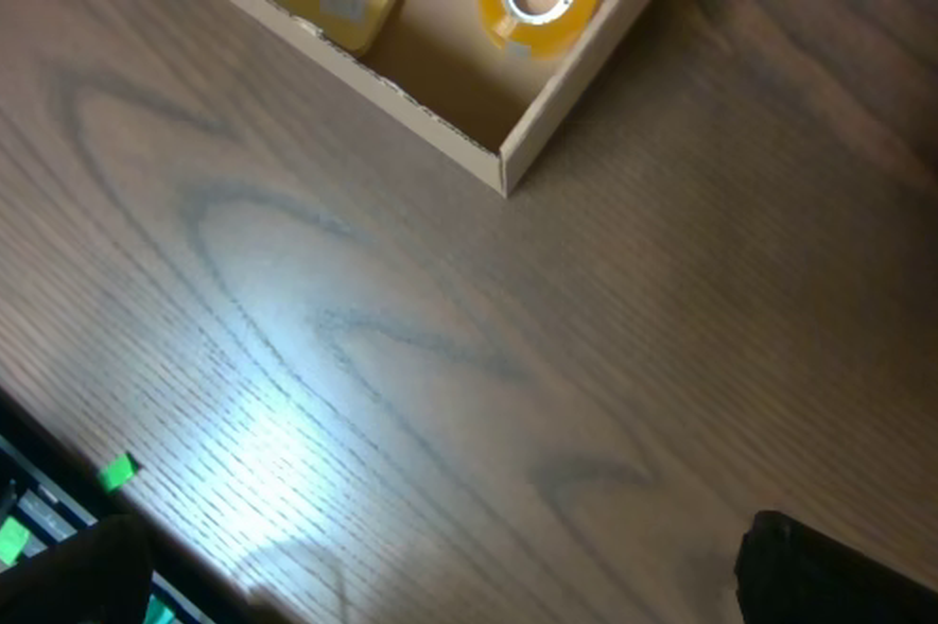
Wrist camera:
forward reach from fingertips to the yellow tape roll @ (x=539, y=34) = 23.9 centimeters.
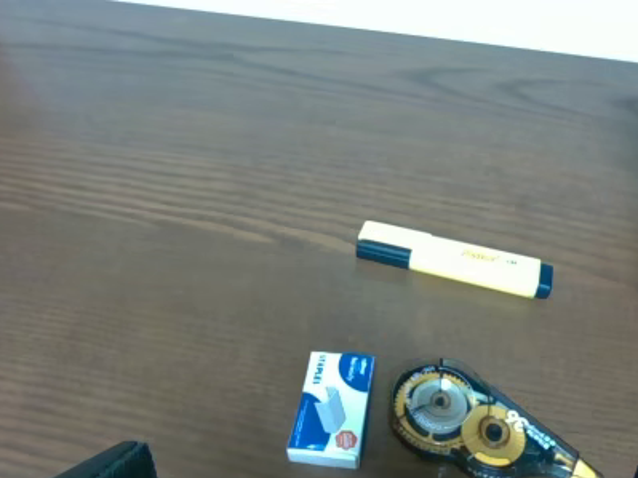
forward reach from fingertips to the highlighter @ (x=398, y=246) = 21.7 centimeters.
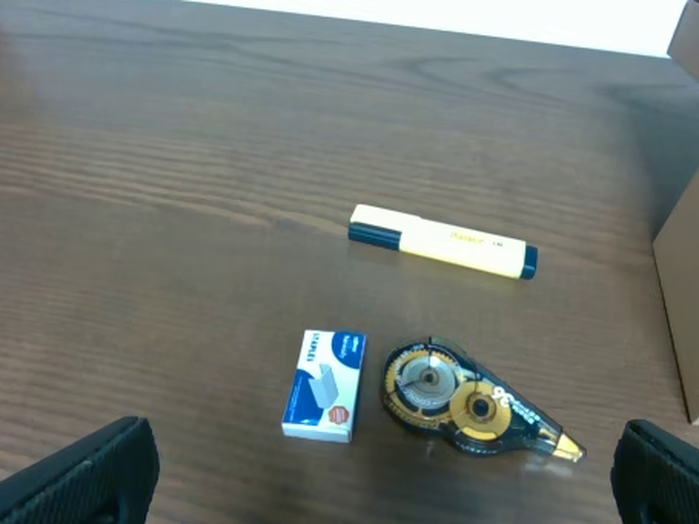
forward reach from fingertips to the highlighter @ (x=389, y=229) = 21.7 centimeters.
